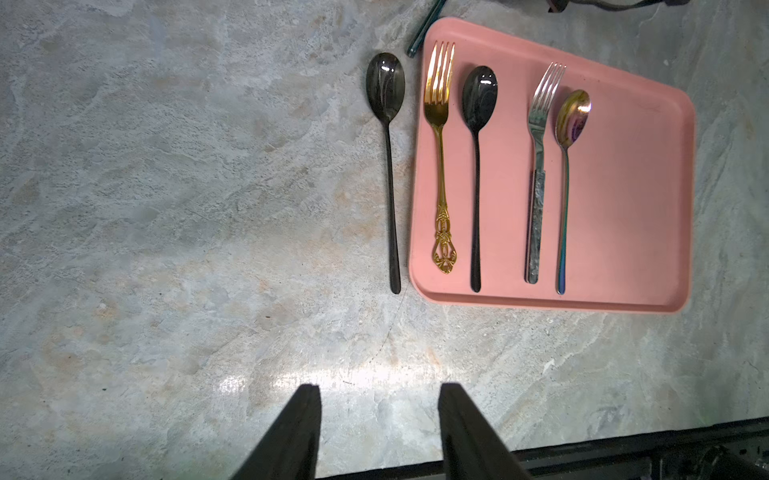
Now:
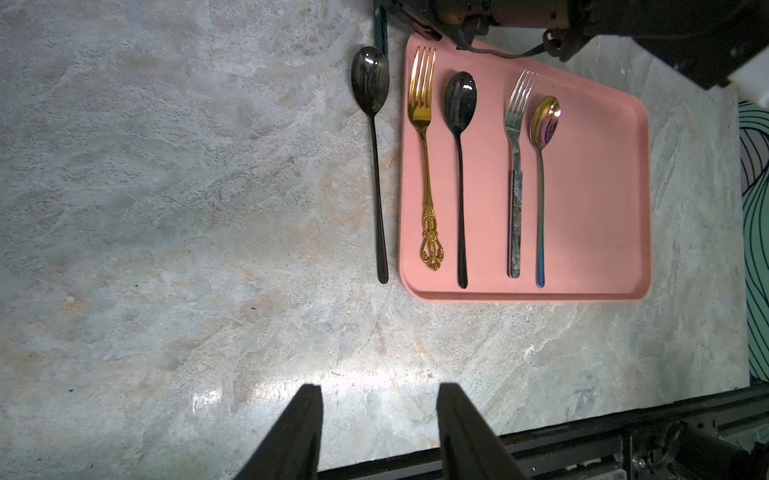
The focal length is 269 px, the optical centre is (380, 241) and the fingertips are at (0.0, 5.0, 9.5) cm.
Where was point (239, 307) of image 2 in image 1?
[254, 315]
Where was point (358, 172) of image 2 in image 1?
[371, 181]
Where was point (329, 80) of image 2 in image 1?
[344, 88]
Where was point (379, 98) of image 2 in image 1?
[395, 106]
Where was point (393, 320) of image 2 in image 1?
[405, 331]
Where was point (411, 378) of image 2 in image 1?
[422, 389]
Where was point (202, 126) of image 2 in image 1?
[219, 140]
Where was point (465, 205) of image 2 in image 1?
[481, 207]
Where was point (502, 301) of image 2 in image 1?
[519, 307]
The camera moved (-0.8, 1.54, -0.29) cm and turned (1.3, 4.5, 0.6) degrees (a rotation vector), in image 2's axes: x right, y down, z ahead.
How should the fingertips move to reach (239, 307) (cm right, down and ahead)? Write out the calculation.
In image 1: (254, 315)
Lens distortion: small
Without the rotation = (254, 315) rotated by (-1.3, -4.5, -0.6) degrees = (227, 326)
Shift in y = 326 − 307 = 19 px
Pixels from centre = 326 − 241 = 85 px
Depth = (focal length × move down − pixels from centre × move ahead) ÷ shift = (269 × 1.54 − 85 × (-0.29)) ÷ 19 = (414.26 − (-24.65)) ÷ 19 = 438.91 ÷ 19 = 23.1 cm
Right of the camera ≈ -12.2 cm
Down from the camera ≈ 5.3 cm
From the fingertips = (right, down, depth) − fingertips = (-12.2, 5.3, 23.1) − (0.0, 5.0, 9.5) = (-12.2, 0.3, 13.6) cm
Between the fingers? no
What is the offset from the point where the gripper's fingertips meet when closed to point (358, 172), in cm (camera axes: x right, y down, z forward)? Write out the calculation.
In image 1: (371, 181)
Lens distortion: small
Without the rotation = (371, 181) rotated by (-1.3, -4.5, -0.6) degrees = (349, 187)
Shift in y = 187 − 172 = 15 px
Pixels from centre = 187 − 241 = -54 px
Depth = (focal length × move down − pixels from centre × move ahead) ÷ shift = (269 × 1.54 − (-54) × (-0.29)) ÷ 15 = (414.26 − 15.66) ÷ 15 = 398.6 ÷ 15 = 26.6 cm
Right of the camera ≈ -2.2 cm
Down from the camera ≈ -6.4 cm
From the fingertips = (right, down, depth) − fingertips = (-2.2, -6.4, 26.6) − (0.0, 5.0, 9.5) = (-2.2, -11.4, 17.1) cm
Between the fingers? no
